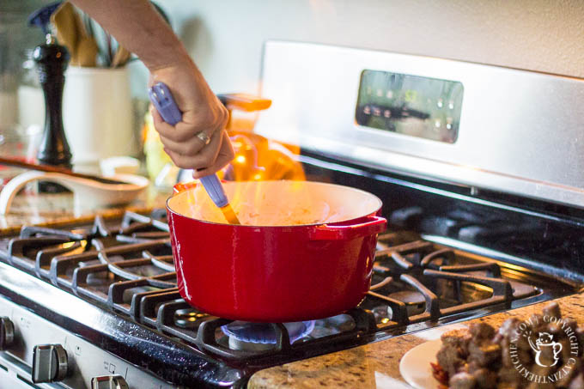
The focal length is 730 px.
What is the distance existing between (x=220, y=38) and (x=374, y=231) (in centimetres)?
90

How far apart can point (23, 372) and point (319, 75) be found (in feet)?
2.31

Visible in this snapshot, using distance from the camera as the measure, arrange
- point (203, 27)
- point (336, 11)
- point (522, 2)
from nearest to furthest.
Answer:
point (522, 2) → point (336, 11) → point (203, 27)

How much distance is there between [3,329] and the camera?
3.11ft

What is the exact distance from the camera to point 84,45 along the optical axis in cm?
163

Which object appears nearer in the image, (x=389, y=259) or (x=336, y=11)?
(x=389, y=259)

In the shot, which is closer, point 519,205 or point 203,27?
point 519,205

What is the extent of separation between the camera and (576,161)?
1.00 metres

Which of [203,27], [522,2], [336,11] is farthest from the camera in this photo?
[203,27]

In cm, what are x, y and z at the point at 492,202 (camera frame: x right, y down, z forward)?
(31, 1, 111)

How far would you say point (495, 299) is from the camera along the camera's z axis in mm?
915

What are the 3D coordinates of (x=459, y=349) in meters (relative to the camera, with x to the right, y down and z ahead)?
(0.15, 0.14, 0.65)

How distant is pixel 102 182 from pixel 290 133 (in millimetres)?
373

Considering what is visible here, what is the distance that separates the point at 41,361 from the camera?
0.84 metres

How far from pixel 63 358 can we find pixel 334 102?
66cm

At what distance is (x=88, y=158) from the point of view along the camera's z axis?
65.7 inches

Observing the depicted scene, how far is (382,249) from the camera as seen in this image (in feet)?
3.64

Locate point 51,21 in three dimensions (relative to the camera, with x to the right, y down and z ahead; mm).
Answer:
(-529, -382, 1607)

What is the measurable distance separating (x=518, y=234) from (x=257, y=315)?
0.50 m

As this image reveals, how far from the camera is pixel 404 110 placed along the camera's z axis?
119 centimetres

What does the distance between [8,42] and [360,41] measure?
114 cm

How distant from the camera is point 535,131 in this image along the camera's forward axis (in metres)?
1.04

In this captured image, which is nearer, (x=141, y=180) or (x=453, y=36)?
(x=453, y=36)
